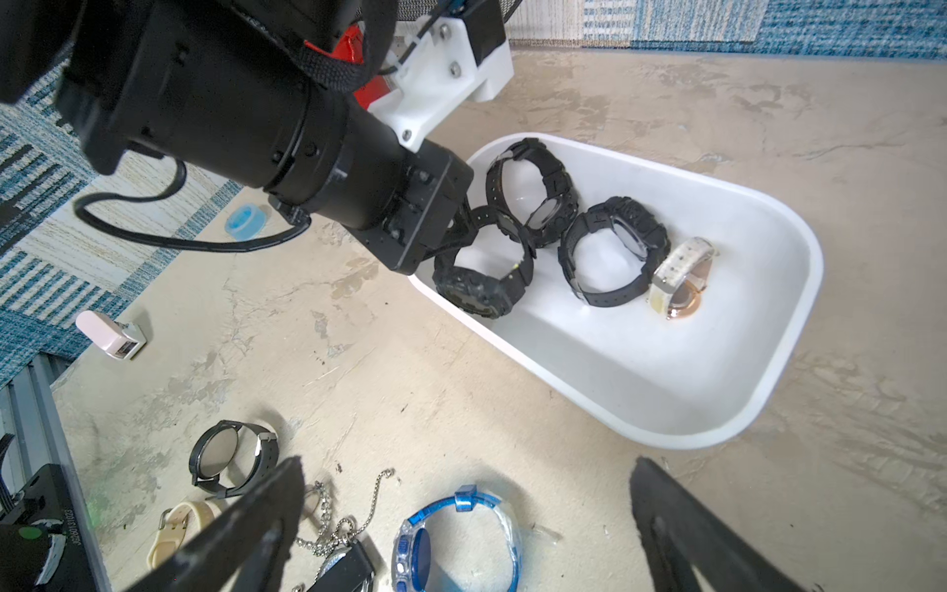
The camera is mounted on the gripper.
[request] The blue watch at (412, 541): move left or right to align with the gripper?
[reply] right
[request] Hey, is the small white-strapped watch at (678, 280) off to the right of your fingertips? Reply YES or NO.
[reply] YES
[request] Looking across the image horizontally, which side of the gripper fingers is the tan watch at (192, 514) on?
[reply] left
